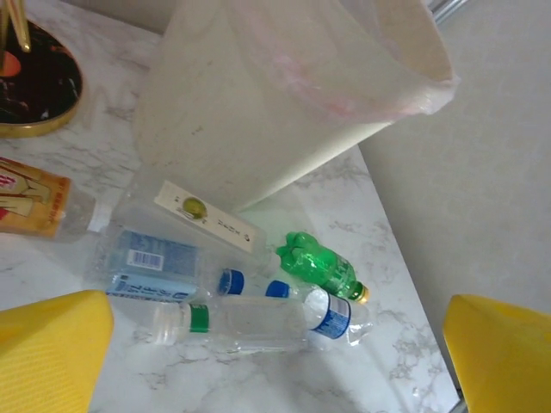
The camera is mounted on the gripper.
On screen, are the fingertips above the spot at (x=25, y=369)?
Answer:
Yes.
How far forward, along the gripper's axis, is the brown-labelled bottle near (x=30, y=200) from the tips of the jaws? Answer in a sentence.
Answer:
Along where the gripper points, the separation between its tips and the brown-labelled bottle near (x=30, y=200) is 17.0 cm.
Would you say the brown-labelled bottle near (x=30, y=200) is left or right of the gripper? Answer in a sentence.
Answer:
The brown-labelled bottle near (x=30, y=200) is positioned to the gripper's left.
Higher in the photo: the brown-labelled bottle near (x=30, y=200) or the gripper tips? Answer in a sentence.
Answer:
The brown-labelled bottle near (x=30, y=200) is higher in the photo.
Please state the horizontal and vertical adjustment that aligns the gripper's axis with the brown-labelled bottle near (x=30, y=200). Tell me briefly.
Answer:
Move 20.5 cm left and 5.9 cm down.
